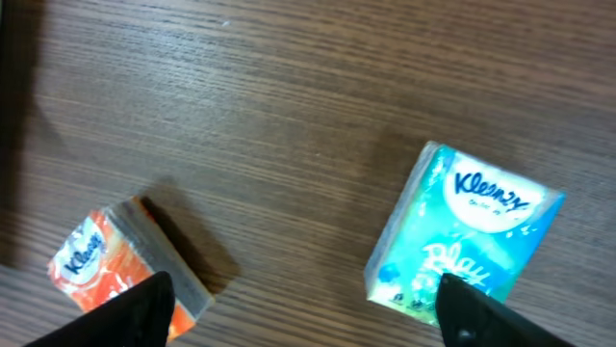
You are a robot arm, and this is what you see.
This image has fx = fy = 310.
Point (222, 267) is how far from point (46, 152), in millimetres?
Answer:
About 122 millimetres, straight-line.
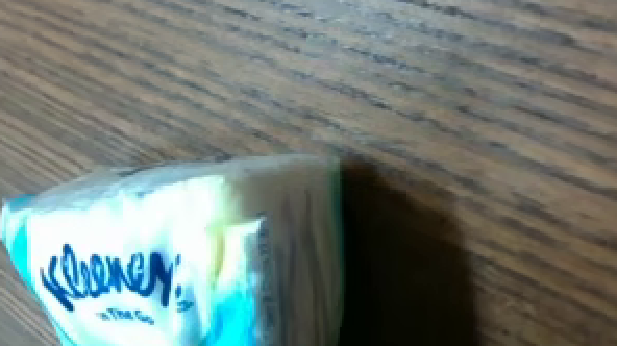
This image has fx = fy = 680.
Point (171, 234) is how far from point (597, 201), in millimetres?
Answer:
About 49 millimetres, straight-line.
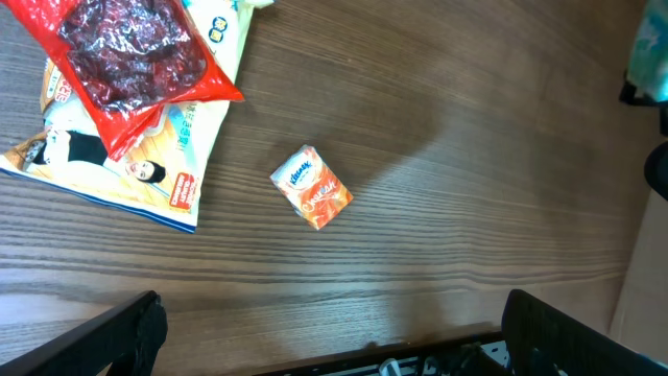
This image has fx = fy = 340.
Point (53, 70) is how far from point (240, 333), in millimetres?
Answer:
About 283 millimetres, straight-line.
